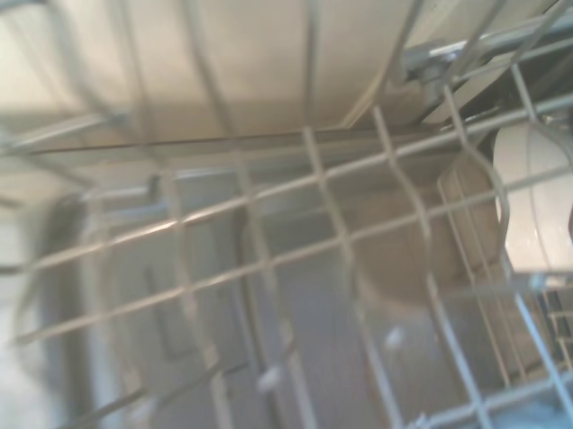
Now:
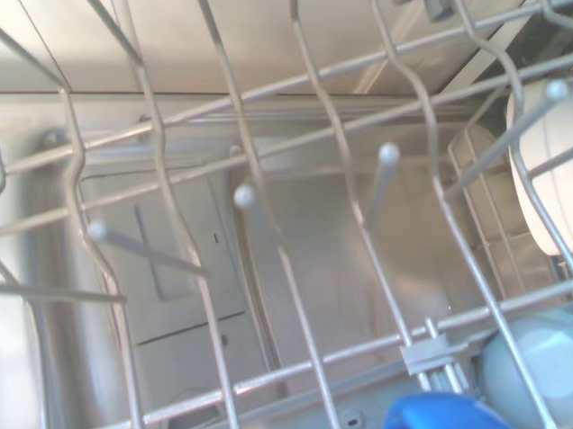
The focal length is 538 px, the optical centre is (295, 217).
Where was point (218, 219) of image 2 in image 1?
[223, 269]
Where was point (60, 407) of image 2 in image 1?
out of view
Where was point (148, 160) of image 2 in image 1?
[158, 219]
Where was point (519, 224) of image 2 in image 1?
[502, 253]
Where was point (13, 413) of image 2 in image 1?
out of view
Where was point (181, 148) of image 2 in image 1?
[188, 203]
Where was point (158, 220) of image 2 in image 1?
[168, 278]
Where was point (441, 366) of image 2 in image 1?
out of view
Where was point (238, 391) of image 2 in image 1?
out of view
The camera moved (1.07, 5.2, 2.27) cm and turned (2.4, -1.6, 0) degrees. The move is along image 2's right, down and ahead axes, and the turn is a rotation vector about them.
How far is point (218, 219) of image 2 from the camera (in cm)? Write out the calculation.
Same point in image 1: (223, 269)
Lens distortion: small
Without the rotation = (223, 269) rotated by (-2.4, 1.6, 0) degrees = (238, 292)
Disparity in y = 292 - 219 = 73 px
Pixels from centre = 292 - 217 = 75 px
Depth = (focal length × move down - pixels from centre × move ahead) / disparity = (538 × 5.2 - 75 × 2.27) / 73 = (2797.6 - 170.25) / 73 = 2627.35 / 73 = 36.0 cm
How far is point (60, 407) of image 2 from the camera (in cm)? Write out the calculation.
Same point in image 1: out of view, so can't triangulate
Estimated depth ≈ 26.7 cm
